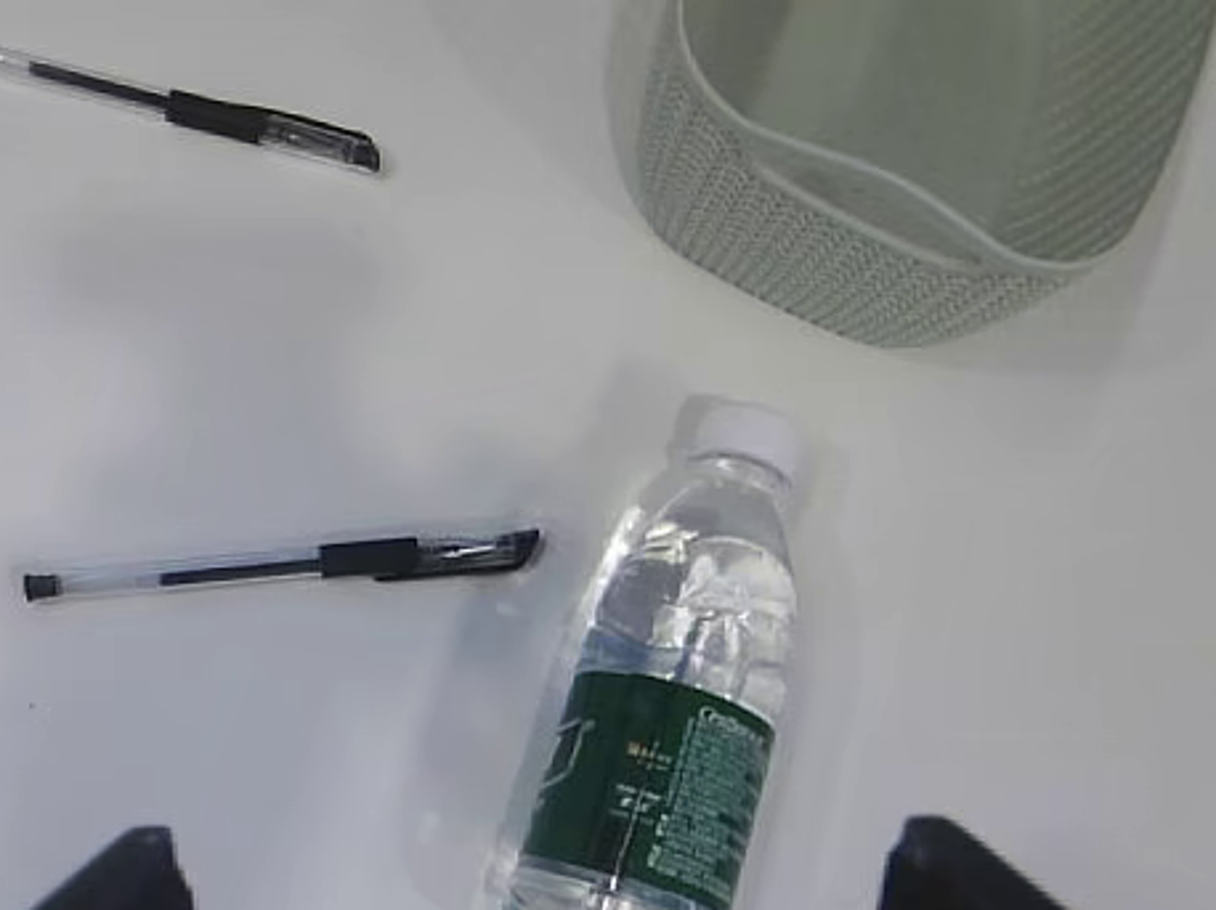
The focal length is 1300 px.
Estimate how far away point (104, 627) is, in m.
0.378
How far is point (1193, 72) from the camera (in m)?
0.399
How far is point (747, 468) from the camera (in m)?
0.392
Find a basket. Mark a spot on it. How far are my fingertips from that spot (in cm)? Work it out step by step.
Where the fingertips would meet: at (530, 858), depth ≈ 12.1 cm
Basket: at (906, 133), depth ≈ 47.8 cm
Ahead = object depth − fingertip depth = 47.8 − 12.1 = 35.7 cm
Right of the fingertips ≈ 13.4 cm
Down from the fingertips ≈ -19.0 cm
Distance = √(ahead² + right² + down²) = √(35.7² + 13.4² + (-19.0)²) = 42.6 cm
